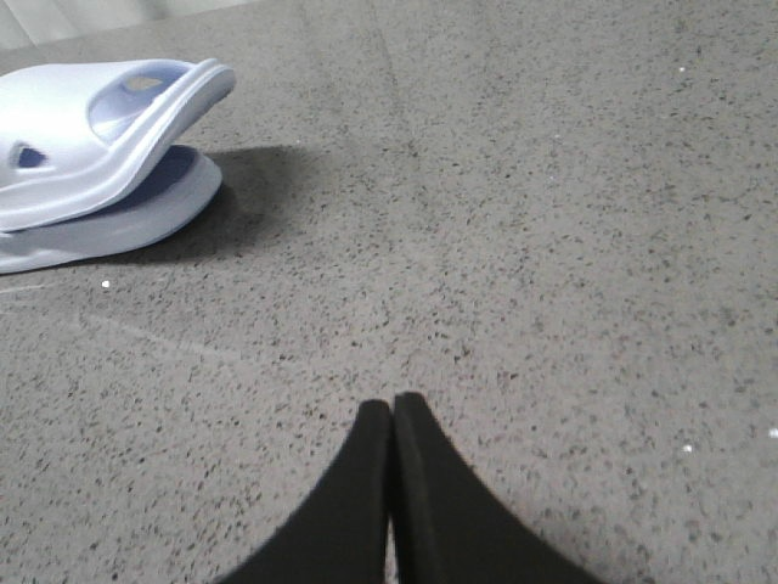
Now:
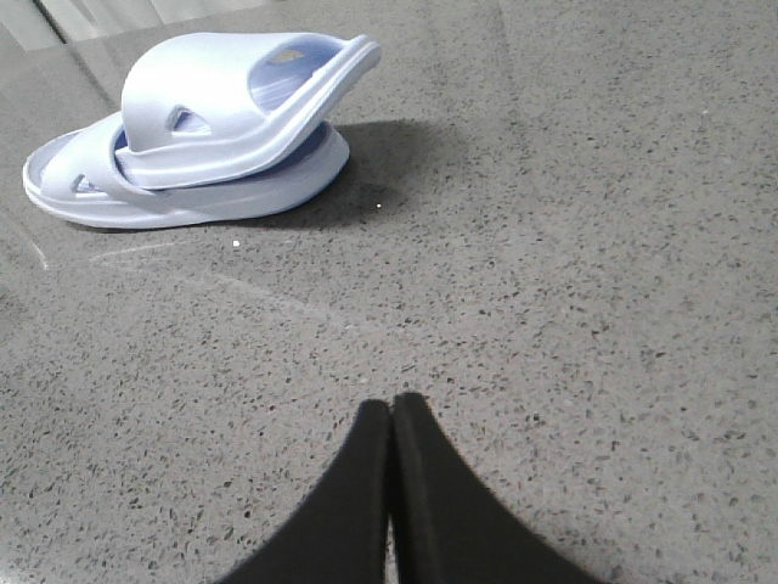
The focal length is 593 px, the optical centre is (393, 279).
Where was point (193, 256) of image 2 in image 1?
[60, 299]
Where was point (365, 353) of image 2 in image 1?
[238, 394]
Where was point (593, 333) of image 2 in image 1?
[456, 359]
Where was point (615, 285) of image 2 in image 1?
[475, 310]
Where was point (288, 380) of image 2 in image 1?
[159, 429]
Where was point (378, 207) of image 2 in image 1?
[254, 239]
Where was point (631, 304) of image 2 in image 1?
[489, 328]
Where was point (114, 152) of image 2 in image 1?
out of view
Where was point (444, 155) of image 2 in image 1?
[319, 183]
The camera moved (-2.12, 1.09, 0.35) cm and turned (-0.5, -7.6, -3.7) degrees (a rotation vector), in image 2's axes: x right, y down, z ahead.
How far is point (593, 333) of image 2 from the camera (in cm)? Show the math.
Same point in image 1: (456, 359)
Lens distortion: small
Corrected for the turn = (456, 359) rotated by (0.5, 7.6, 3.7) degrees = (532, 362)
Parallax in x = 532 − 593 = -61 px
Pixels from centre = 532 − 393 = 139 px
Depth = (focal length × move right − pixels from centre × move ahead) ÷ parallax = (593 × (-2.12) − 139 × 0.35) ÷ (-61) = (-1257.16 − 48.65) ÷ (-61) = -1305.81 ÷ (-61) = 21.4 cm
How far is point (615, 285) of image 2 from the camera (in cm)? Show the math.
Same point in image 1: (475, 310)
Lens distortion: small
Corrected for the turn = (475, 310) rotated by (0.5, 7.6, 3.7) degrees = (555, 314)
Parallax in x = 555 − 615 = -60 px
Pixels from centre = 555 − 393 = 162 px
Depth = (focal length × move right − pixels from centre × move ahead) ÷ parallax = (593 × (-2.12) − 162 × 0.35) ÷ (-60) = (-1257.16 − 56.7) ÷ (-60) = -1313.86 ÷ (-60) = 21.9 cm
